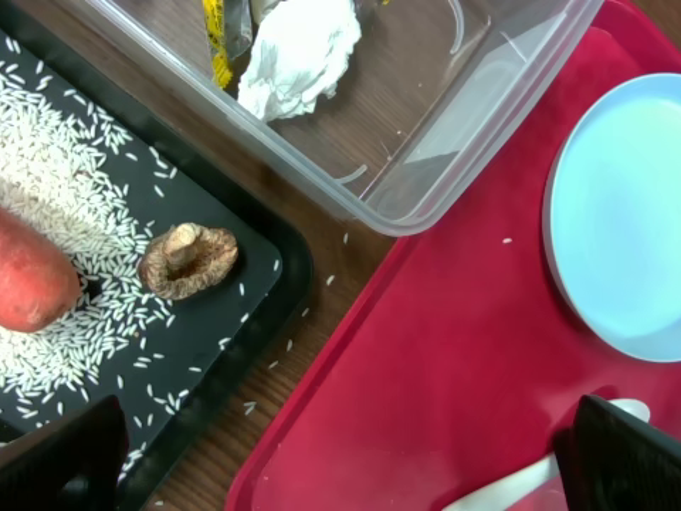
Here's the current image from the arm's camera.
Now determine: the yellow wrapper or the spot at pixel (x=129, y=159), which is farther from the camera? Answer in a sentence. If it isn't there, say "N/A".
In terms of distance to the camera, between the yellow wrapper and the spot at pixel (x=129, y=159) the larger belongs to the spot at pixel (x=129, y=159).
